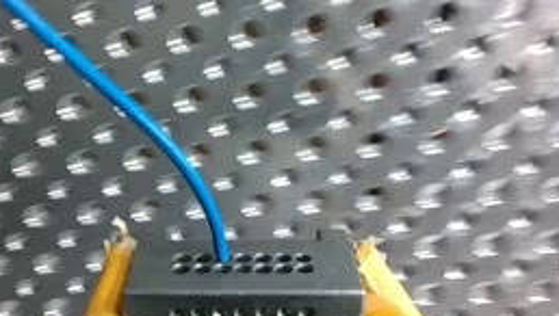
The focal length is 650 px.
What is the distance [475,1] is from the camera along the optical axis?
0.666 feet

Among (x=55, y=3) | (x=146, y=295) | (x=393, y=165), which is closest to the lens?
(x=146, y=295)

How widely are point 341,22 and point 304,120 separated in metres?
0.03

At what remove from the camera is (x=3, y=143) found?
0.730 ft

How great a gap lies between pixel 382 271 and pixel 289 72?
10.1cm

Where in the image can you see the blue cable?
(72, 59)

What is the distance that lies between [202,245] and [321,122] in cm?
10.2

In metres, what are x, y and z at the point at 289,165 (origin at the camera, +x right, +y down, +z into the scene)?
(0.003, 0.003, 0.224)

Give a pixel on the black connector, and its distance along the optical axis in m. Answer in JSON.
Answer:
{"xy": [248, 293], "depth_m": 0.110}

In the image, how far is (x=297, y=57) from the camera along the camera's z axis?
8.27 inches

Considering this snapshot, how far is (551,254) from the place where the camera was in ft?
0.78

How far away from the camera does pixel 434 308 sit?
24.6cm

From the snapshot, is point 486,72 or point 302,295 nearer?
point 302,295

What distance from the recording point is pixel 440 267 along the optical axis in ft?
0.78

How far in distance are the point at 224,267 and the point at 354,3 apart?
0.11 metres

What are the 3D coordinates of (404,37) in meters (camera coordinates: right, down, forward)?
(0.038, -0.037, 0.207)

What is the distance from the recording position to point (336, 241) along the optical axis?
0.414ft

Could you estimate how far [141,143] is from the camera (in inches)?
8.72

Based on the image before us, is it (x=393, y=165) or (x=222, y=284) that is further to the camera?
(x=393, y=165)
